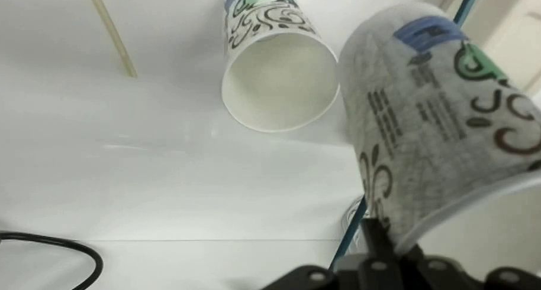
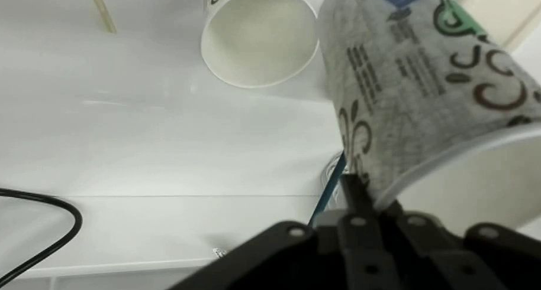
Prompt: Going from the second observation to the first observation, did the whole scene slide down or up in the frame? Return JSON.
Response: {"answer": "down"}

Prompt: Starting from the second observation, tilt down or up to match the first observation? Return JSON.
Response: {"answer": "up"}

